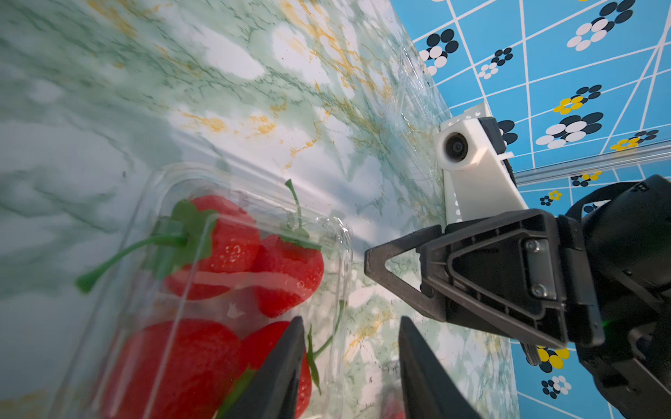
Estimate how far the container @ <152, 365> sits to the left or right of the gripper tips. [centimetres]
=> Close to 7.3cm left.
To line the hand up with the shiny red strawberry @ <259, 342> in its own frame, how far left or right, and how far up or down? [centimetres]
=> Go 4.3cm left and 2.5cm down.
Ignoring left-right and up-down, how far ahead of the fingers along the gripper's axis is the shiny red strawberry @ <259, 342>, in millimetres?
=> About 11mm, forward only.
